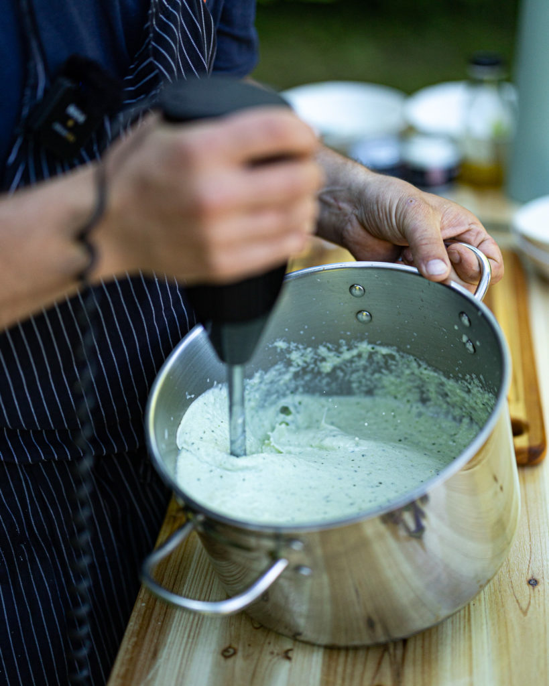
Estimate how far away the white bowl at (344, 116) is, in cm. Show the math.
Endpoints: (284, 96), (405, 97)
Physical span ≈ 31.3 cm
Span in the image = √((405 − 284)² + (97 − 96)²) = 121 px
Focal length ≈ 670 px
Distance = focal length × physical span / span in the image = 670 × 31.3 / 121 = 173.3 cm
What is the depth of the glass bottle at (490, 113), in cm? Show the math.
Endpoints: (495, 55), (480, 188)
Physical span ≈ 30.3 cm
Span in the image = √((495 − 480)² + (188 − 55)²) = 134 px
Distance = focal length × physical span / span in the image = 670 × 30.3 / 134 = 151.5 cm
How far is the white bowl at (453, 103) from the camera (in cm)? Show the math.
Endpoints: (405, 112), (516, 105)
Physical span ≈ 27.6 cm
Span in the image = √((516 − 405)² + (112 − 105)²) = 111 px
Distance = focal length × physical span / span in the image = 670 × 27.6 / 111 = 166.6 cm
